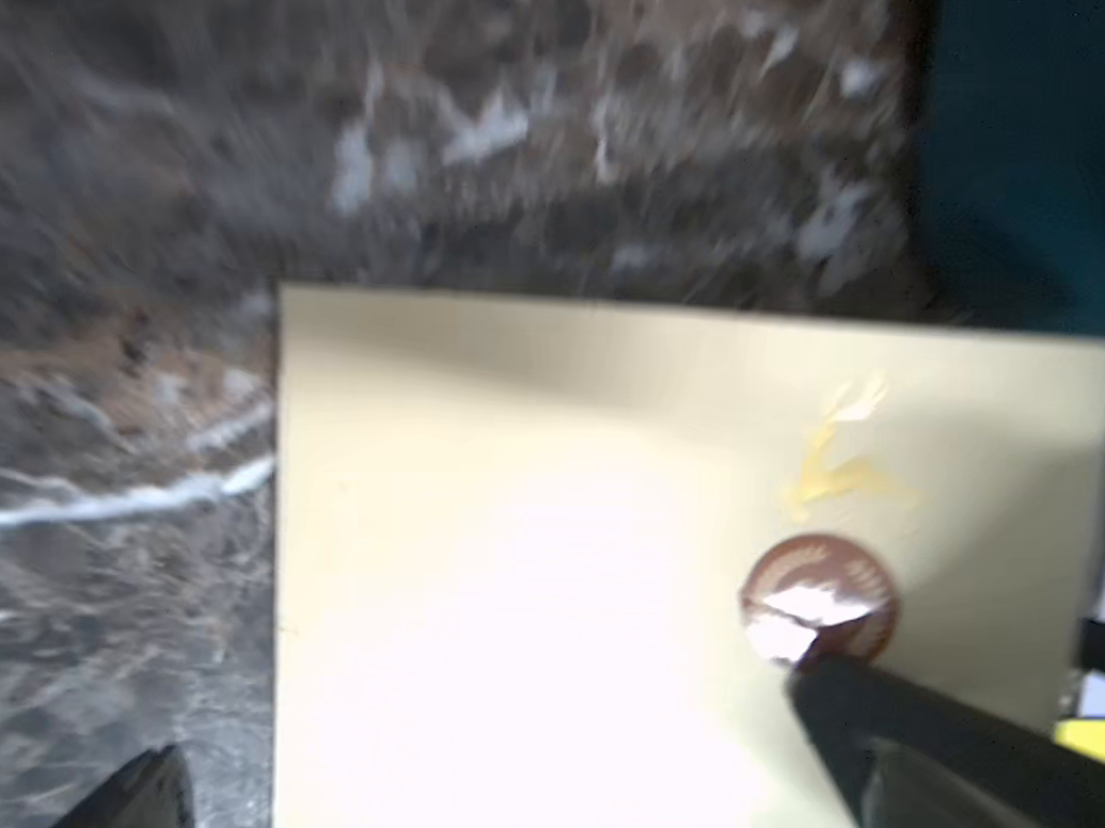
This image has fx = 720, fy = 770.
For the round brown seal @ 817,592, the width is 3 cm.
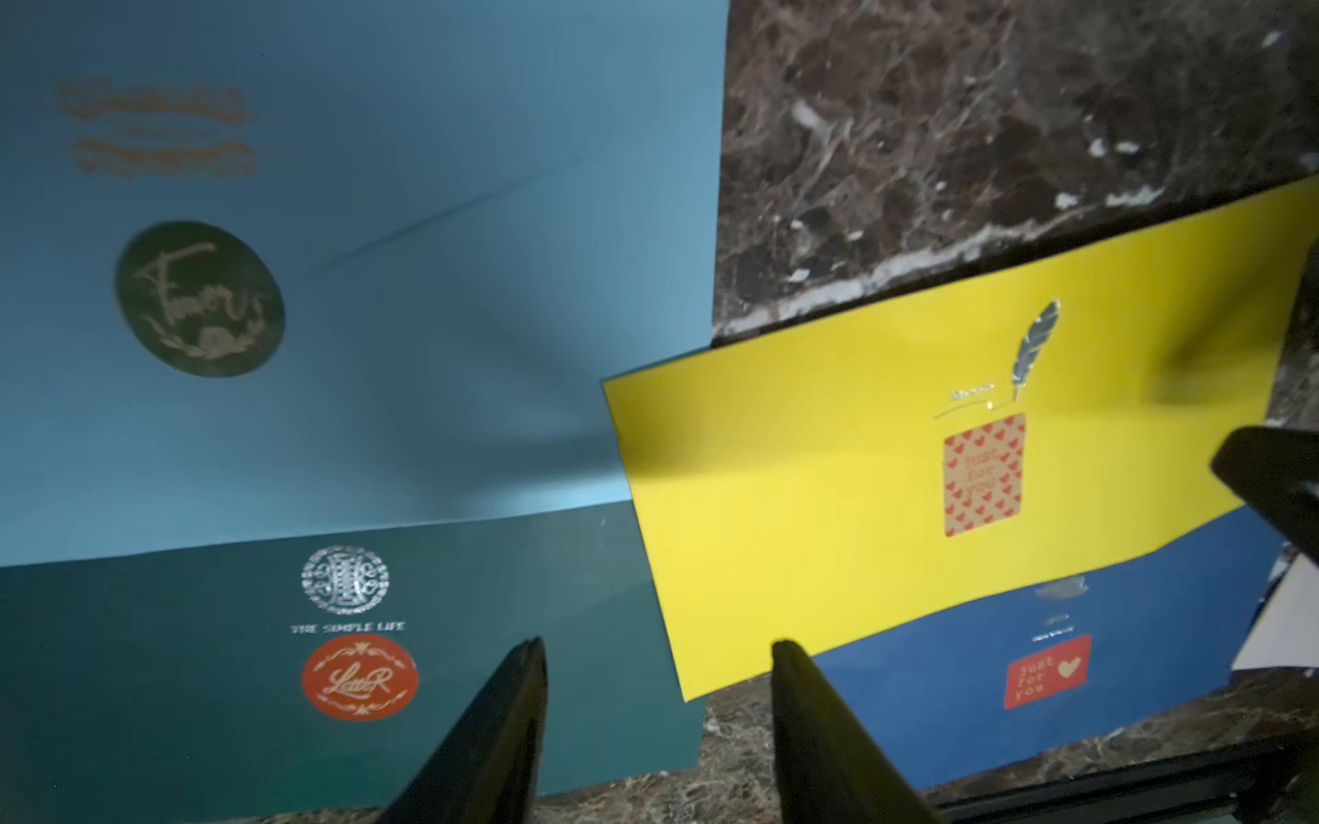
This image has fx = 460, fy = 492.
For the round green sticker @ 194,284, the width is 3 cm.
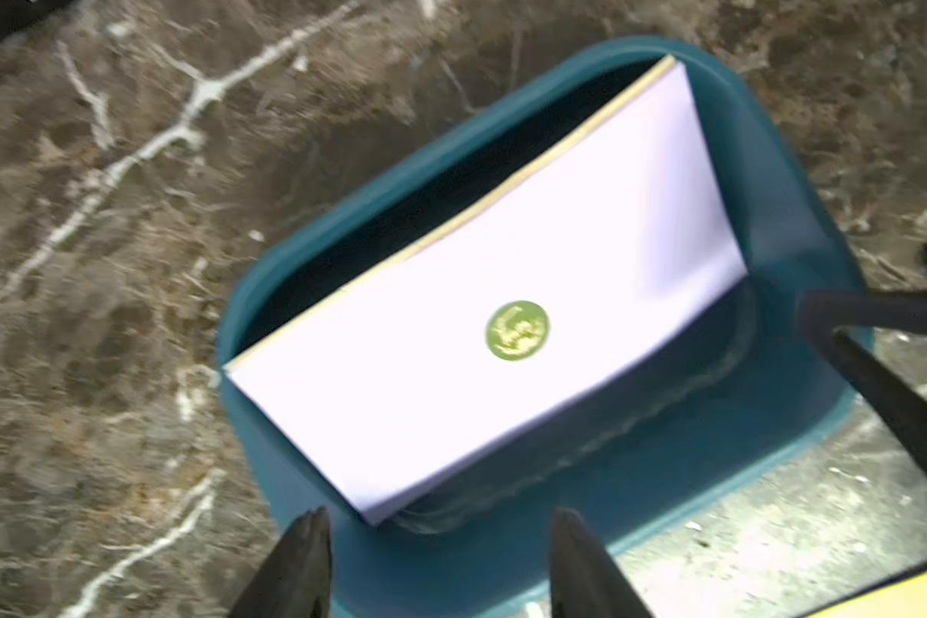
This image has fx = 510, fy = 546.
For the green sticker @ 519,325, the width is 3 cm.
